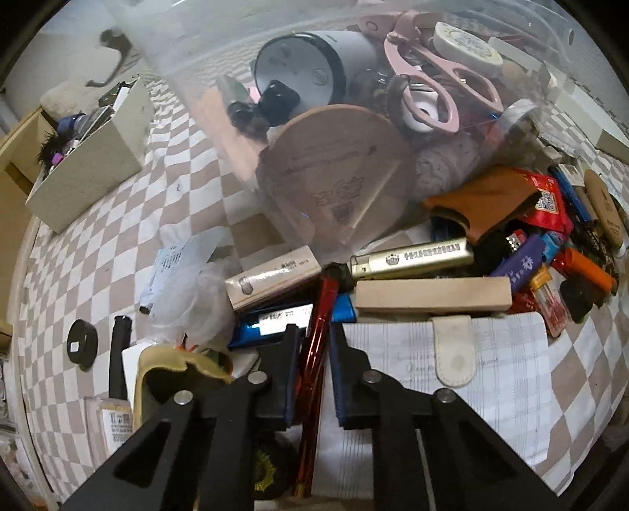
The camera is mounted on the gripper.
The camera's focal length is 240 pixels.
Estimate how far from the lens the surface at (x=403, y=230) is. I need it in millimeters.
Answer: about 160 millimeters
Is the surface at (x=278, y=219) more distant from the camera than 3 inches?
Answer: yes
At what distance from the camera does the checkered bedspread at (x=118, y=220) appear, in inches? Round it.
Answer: about 10 inches
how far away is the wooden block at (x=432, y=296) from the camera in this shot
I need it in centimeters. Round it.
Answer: about 12 centimeters
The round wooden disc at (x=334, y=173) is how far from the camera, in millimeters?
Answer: about 126 millimeters
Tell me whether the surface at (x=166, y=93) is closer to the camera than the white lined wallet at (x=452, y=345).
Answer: no
